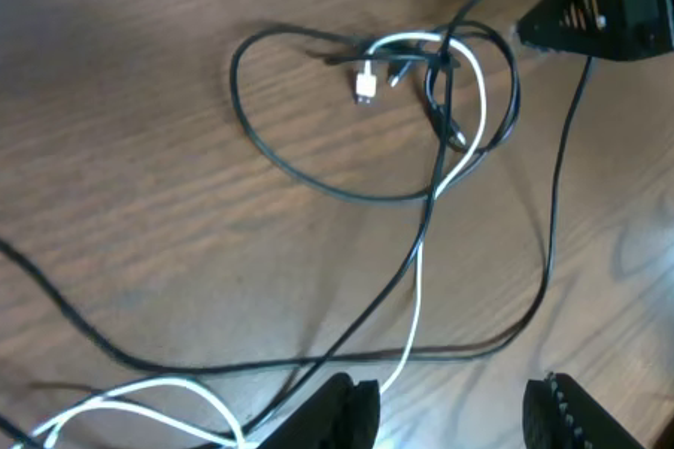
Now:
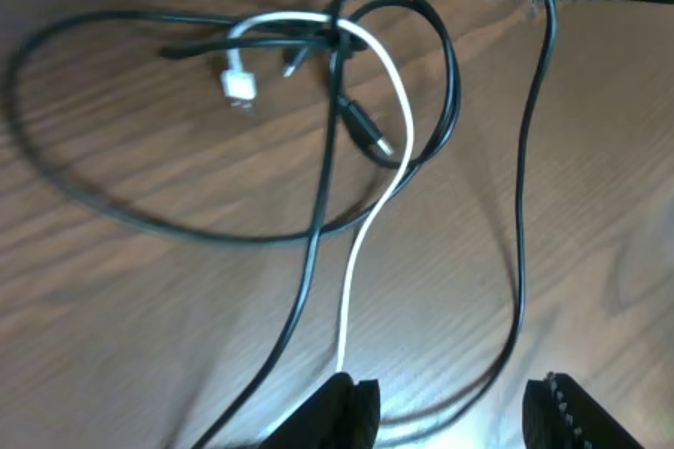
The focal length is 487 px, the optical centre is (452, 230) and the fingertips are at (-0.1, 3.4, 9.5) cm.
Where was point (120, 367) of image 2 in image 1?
[276, 284]
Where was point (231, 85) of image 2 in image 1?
[360, 85]
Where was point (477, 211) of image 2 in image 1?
[516, 196]
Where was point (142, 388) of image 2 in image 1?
[290, 301]
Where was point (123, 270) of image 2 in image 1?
[282, 211]
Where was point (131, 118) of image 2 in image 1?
[290, 103]
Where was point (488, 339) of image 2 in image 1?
[527, 291]
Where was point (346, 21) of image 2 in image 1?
[455, 41]
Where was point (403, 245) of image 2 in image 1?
[468, 214]
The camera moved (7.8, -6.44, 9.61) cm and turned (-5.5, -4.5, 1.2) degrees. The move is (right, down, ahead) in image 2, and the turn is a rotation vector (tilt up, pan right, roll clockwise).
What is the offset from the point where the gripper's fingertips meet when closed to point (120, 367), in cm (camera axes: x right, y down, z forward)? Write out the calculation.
Match in image 1: (276, 284)
Lens distortion: small
With the camera's turn undone = (276, 284) rotated by (5.5, 4.5, -1.2) degrees = (320, 239)
Disparity in x = 320 − 120 = 200 px
Pixels from centre = 320 − 452 = -132 px
Depth = (focal length × move right − pixels from centre × move ahead) / disparity = (487 × 7.8 − (-132) × 9.61) / 200 = (3798.6 − (-1268.52)) / 200 = 5067.12 / 200 = 25.3 cm
Right of the camera ≈ -17.5 cm
Down from the camera ≈ 7.3 cm
From the fingertips = (right, down, depth) − fingertips = (-17.5, 7.3, 25.3) − (-0.1, 3.4, 9.5) = (-17.4, 3.9, 15.8) cm
Is that point where the fingertips would close? no
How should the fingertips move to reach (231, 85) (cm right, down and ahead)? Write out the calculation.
Match in image 1: (360, 85)
Lens distortion: small
With the camera's turn undone = (360, 85) rotated by (5.5, 4.5, -1.2) degrees = (393, 36)
Disparity in x = 393 − 231 = 162 px
Pixels from centre = 393 − 452 = -59 px
Depth = (focal length × move right − pixels from centre × move ahead) / disparity = (487 × 7.8 − (-59) × 9.61) / 162 = (3798.6 − (-566.99)) / 162 = 4365.59 / 162 = 26.9 cm
Right of the camera = (x − centre x) × depth / focal length = (231 − 452) × 26.9 / 487 = -12.2 cm
Down from the camera = (y − centre y) × depth / focal length = (85 − 230) × 26.9 / 487 = -8.0 cm
From the fingertips = (right, down, depth) − fingertips = (-12.2, -8.0, 26.9) − (-0.1, 3.4, 9.5) = (-12.1, -11.4, 17.4) cm
Is that point where the fingertips would close? no
